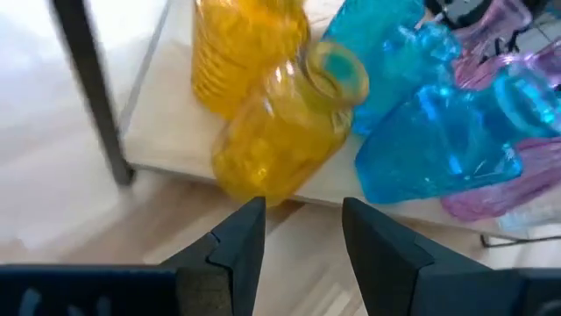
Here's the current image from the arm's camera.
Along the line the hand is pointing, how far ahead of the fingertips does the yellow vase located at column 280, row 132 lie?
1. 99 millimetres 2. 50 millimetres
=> 2
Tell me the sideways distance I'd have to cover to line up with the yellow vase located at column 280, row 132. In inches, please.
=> 0.4 inches to the left
